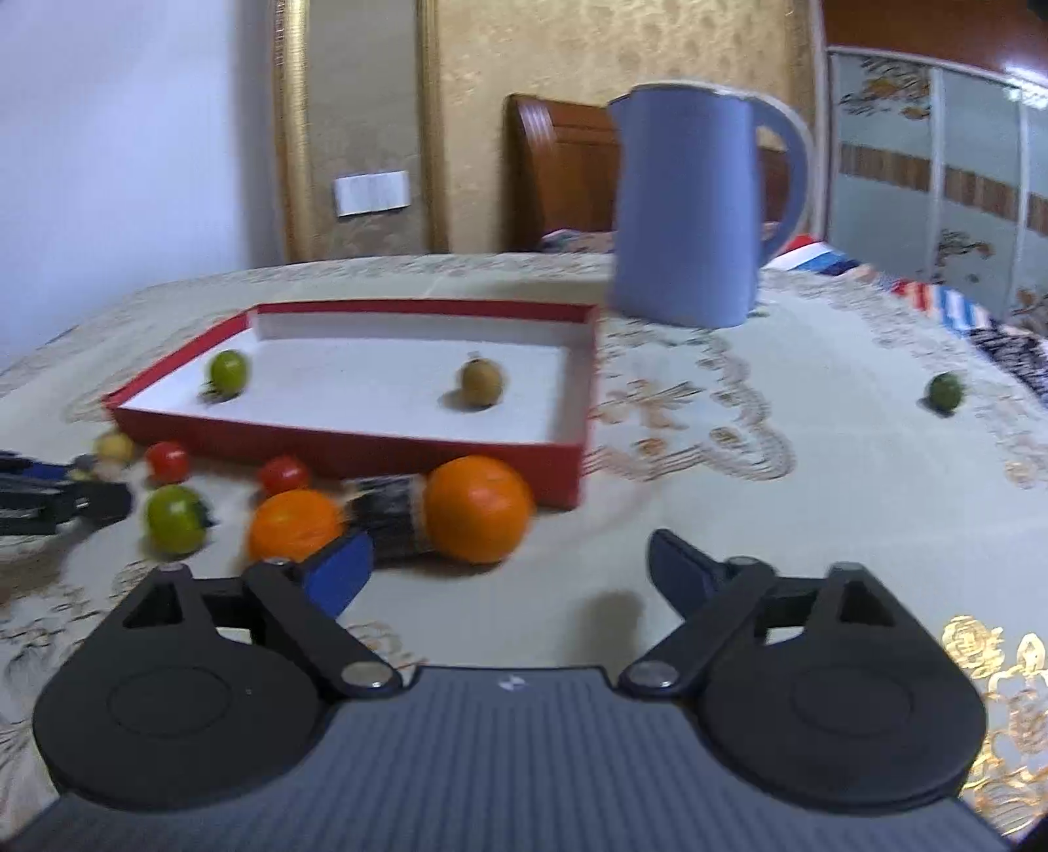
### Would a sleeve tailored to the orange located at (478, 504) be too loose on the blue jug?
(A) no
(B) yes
(A)

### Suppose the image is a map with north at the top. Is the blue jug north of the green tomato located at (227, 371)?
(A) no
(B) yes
(B)

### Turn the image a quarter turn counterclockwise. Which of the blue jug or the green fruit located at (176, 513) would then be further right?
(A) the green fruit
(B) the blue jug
(A)

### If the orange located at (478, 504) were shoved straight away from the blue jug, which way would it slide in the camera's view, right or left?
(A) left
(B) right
(A)

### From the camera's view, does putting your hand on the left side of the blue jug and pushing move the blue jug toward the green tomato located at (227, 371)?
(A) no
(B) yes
(A)

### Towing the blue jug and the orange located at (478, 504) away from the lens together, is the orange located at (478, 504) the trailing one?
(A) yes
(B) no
(A)

